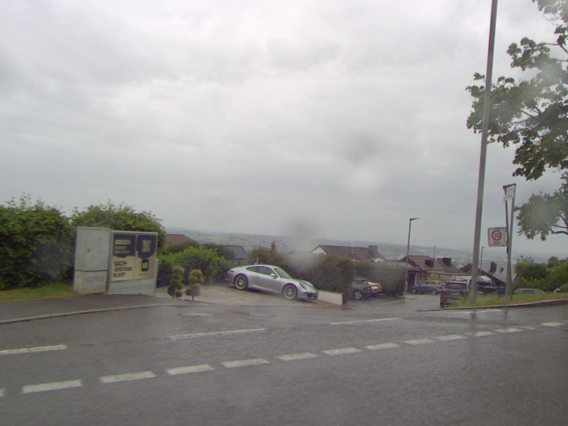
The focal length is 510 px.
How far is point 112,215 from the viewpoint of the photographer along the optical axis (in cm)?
1402

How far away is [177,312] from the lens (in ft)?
30.7

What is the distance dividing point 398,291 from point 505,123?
2372 centimetres

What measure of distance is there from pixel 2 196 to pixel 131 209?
10.4ft

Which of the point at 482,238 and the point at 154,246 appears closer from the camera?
the point at 154,246

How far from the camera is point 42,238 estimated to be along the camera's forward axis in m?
12.7

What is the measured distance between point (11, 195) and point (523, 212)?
29.4 metres

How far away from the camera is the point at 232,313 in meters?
9.81

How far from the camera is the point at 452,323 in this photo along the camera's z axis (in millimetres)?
8392

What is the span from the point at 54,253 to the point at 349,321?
8.43m

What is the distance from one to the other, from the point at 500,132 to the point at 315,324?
13.9 meters

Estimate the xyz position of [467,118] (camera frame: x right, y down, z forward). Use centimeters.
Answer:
(646, -317, 1795)

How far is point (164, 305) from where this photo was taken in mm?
10975

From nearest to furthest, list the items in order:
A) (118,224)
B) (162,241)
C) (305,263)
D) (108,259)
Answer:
(108,259)
(118,224)
(162,241)
(305,263)

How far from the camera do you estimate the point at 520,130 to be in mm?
18936

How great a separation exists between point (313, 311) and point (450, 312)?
2700mm

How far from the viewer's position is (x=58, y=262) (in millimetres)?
13187

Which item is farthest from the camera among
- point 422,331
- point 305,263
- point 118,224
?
point 305,263

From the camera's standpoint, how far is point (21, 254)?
12572 millimetres

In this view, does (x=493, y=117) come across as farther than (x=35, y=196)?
Yes

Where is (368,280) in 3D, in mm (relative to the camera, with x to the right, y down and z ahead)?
(6402, 4987, 38342)

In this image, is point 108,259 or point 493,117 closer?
point 108,259

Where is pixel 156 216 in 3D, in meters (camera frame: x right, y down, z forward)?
(-3.85, 0.11, 15.44)
